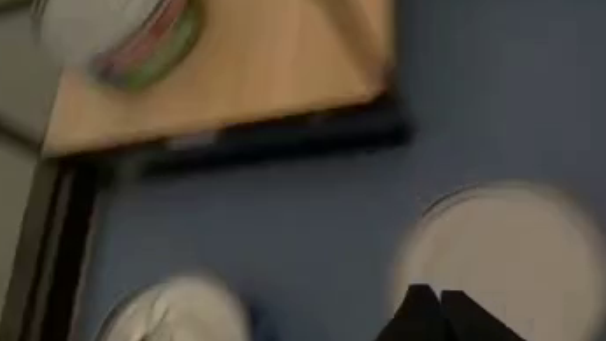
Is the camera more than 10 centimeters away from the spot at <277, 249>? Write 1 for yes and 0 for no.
1
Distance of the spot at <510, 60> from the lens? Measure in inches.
11.2 inches
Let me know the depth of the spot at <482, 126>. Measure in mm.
277 millimeters
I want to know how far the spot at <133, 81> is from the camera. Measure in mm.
314 millimeters
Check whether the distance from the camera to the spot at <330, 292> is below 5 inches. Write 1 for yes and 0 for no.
0
